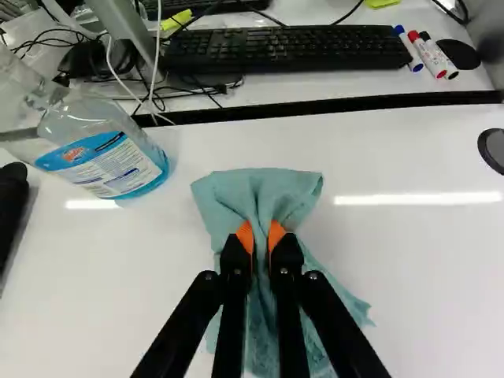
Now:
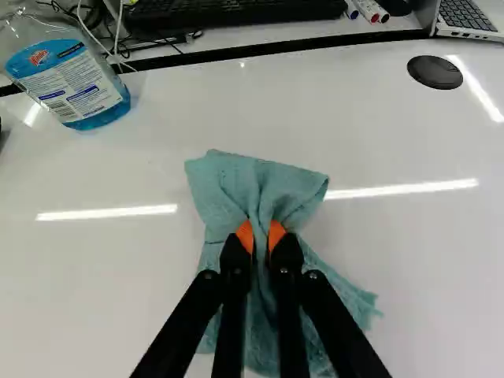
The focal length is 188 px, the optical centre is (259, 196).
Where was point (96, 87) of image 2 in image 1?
[136, 169]
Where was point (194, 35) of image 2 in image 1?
[234, 85]
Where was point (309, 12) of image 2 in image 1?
[365, 63]
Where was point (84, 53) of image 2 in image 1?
[124, 142]
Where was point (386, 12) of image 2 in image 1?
[455, 69]
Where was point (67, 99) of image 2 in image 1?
[104, 183]
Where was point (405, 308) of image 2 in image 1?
out of view
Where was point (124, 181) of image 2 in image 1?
[165, 275]
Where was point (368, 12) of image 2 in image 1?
[434, 65]
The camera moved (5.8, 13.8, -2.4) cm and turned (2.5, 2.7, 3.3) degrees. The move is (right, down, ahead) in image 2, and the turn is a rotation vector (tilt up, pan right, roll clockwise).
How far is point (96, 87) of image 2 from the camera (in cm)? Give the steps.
Match in image 1: (136, 169)
Lens distortion: small
Without the rotation = (136, 169) rotated by (-2.5, -2.7, -3.3) degrees = (122, 184)
Disparity in y = 184 - 87 = 97 px
Pixels from centre = 184 - 196 = -12 px
Depth = (focal length * move down - pixels from centre * move ahead) / disparity = (188 * 13.8 - (-12) * (-2.4)) / 97 = (2594.4 - 28.8) / 97 = 2565.6 / 97 = 26.4 cm
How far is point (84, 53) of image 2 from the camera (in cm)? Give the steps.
Match in image 1: (124, 142)
Lens distortion: too large to triangulate
Depth by eye ~ 22.8 cm
